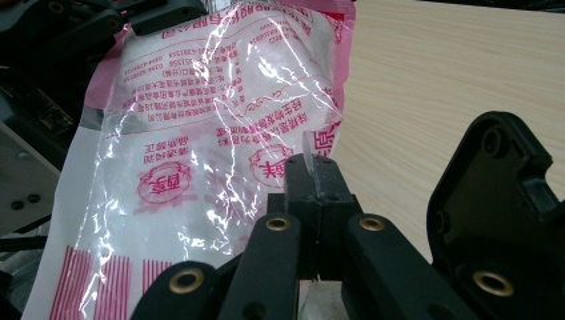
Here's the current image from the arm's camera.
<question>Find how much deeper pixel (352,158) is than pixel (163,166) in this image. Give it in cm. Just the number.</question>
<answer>17.3</answer>
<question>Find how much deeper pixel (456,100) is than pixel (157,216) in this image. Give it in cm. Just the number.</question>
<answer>19.4</answer>
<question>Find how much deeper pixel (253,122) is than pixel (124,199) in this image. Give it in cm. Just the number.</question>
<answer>2.0</answer>
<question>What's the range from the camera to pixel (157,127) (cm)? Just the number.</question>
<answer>13.9</answer>
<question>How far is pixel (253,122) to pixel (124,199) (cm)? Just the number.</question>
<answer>7.0</answer>
